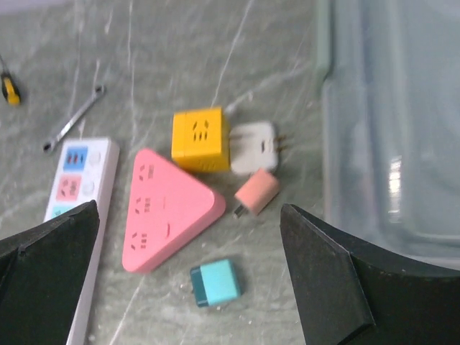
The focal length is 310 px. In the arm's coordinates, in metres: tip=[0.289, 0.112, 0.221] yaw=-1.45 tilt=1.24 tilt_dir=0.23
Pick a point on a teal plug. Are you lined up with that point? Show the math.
Teal plug: pixel (216, 282)
Spot straight below the gripper: (256, 254)
Error right in the image ≈ -0.039 m
Error up in the image ≈ -0.029 m
Image right, in the arm's axes = (cos(yaw), sin(yaw)) = (cos(-1.45), sin(-1.45)) = (0.121, -0.993)
Image up, in the arm's axes = (-sin(yaw), cos(yaw)) = (0.993, 0.121)
Move = error right × image right + error up × image up = -0.039 × (0.121, -0.993) + (-0.029) × (0.993, 0.121) = (-0.034, 0.035) m
Goal = tip + move = (0.289, 0.112) + (-0.034, 0.035) = (0.255, 0.147) m
Distance to move = √((-0.034)² + 0.035²) = 0.049 m
Lined up (within 0.02 m)? 0.049 ≥ 0.02, so no
